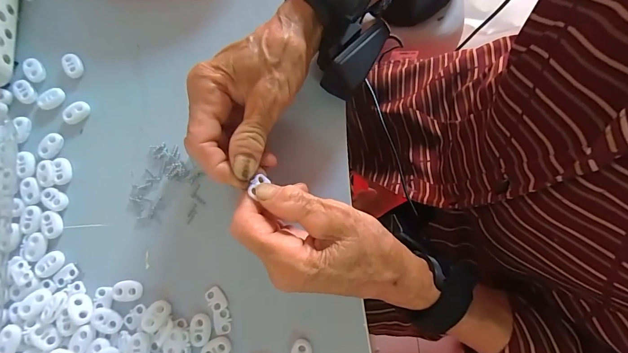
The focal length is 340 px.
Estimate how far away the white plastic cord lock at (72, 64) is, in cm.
28.6
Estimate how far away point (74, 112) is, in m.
0.277
